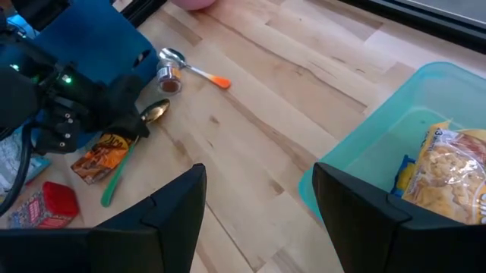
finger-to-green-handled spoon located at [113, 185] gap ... 359 millimetres
